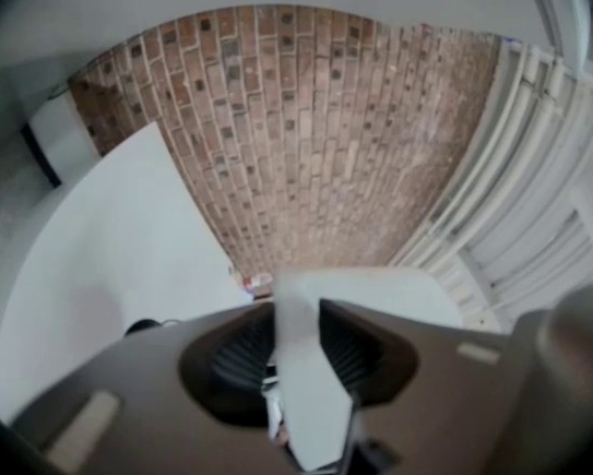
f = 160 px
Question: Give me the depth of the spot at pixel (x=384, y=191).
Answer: I'd estimate 96.0 cm.

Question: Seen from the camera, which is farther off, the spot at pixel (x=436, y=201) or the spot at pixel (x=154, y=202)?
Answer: The spot at pixel (x=436, y=201) is the more distant one.

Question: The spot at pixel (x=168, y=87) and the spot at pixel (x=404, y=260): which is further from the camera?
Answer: Farther: the spot at pixel (x=404, y=260)

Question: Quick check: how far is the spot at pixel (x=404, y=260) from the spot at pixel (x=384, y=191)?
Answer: Just about 134.0 cm.

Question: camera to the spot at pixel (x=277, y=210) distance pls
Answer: Close to 86.4 cm.

